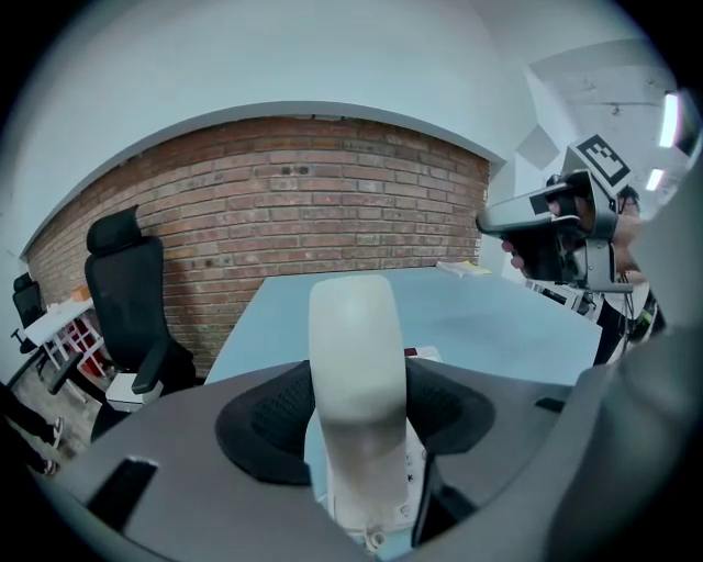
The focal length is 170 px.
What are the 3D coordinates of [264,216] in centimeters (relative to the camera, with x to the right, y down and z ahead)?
(-36.1, -25.4, 60.1)

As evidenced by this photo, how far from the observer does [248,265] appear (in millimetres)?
648

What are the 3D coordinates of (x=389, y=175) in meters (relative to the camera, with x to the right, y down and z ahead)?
(0.159, -0.464, 0.657)

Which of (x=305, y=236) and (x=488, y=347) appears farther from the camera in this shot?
(x=305, y=236)

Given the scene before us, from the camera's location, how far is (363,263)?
2.537 ft

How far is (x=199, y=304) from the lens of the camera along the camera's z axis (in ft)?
2.091

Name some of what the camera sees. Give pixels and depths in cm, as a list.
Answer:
- handset (352,352): 7.6 cm

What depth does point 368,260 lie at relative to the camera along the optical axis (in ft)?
2.543

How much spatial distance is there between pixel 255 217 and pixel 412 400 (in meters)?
0.743

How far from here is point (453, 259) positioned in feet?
2.934

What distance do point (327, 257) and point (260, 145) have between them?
1.800 feet

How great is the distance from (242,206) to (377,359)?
0.749 metres

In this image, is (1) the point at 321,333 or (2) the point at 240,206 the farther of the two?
(2) the point at 240,206

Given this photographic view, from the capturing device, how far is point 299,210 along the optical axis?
0.627 m

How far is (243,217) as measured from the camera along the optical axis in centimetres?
58.0

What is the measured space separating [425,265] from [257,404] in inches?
36.47

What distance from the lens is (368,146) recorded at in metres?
0.594
